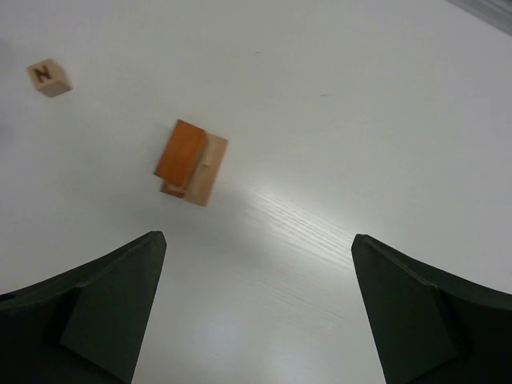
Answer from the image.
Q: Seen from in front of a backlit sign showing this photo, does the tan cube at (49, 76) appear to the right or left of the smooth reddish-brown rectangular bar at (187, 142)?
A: left
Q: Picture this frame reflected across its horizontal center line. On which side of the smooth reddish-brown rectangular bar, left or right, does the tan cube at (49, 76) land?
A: left
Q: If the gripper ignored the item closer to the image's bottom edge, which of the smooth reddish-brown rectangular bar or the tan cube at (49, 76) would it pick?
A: the tan cube
